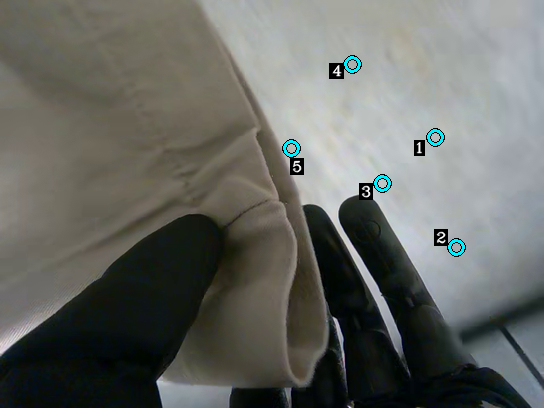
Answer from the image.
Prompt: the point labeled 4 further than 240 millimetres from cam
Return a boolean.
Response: true

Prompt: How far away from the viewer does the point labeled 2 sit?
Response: 784 millimetres

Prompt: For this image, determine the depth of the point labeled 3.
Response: 650 millimetres

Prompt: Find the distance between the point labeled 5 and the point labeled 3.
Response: 201 millimetres

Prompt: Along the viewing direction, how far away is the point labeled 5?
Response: 586 millimetres

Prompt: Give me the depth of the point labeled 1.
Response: 602 millimetres

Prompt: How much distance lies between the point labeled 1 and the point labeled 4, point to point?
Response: 217 millimetres

